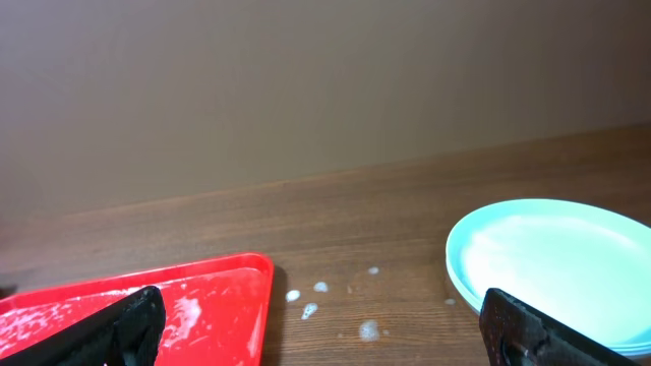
Compared with the jaws, the tray near (x=216, y=290) is off to the left.
The tray near (x=216, y=290) sits 39.2 centimeters from the camera.
